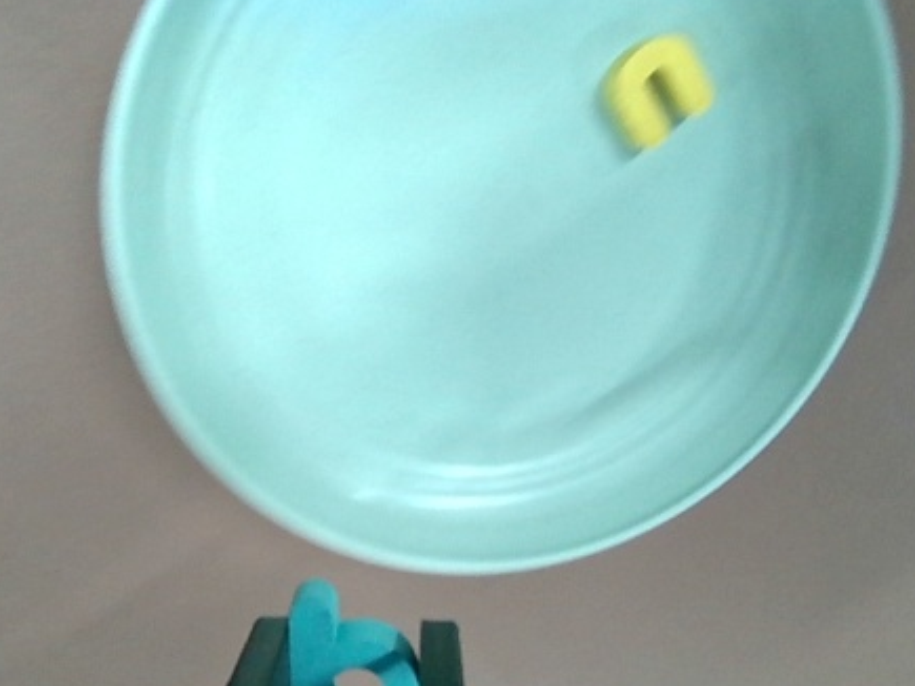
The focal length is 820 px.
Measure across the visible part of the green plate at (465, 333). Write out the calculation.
True size ~ 19.6 cm
Edge pixels: (104, 218), (888, 218)
Size in the image = 888 - 104 = 784 px
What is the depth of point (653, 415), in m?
0.245
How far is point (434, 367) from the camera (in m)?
0.233
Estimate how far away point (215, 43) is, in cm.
18.7
